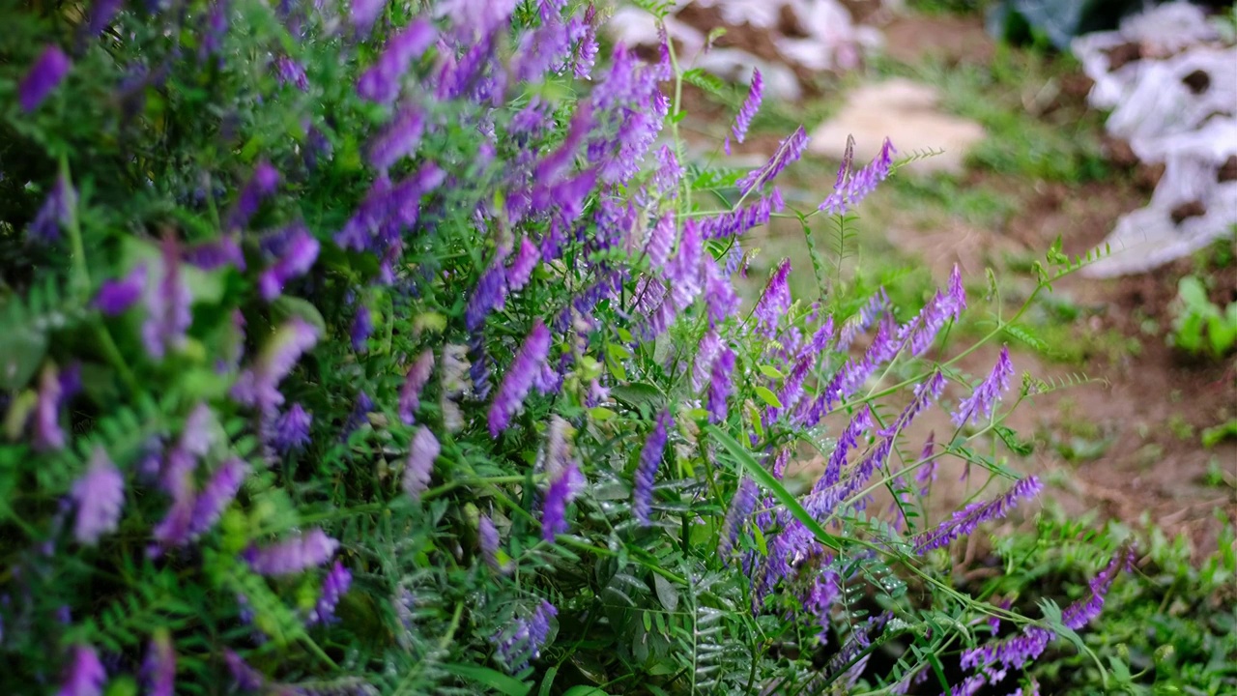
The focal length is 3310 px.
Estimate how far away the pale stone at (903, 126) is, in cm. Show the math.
Edge pixels: (835, 112), (984, 138)
True size ≈ 22.9 cm
Size in pixels = √((984 - 835)² + (138 - 112)²) = 151 px
Depth = focal length × true size / size in pixels = 3310 × 22.9 / 151 = 502.0 cm
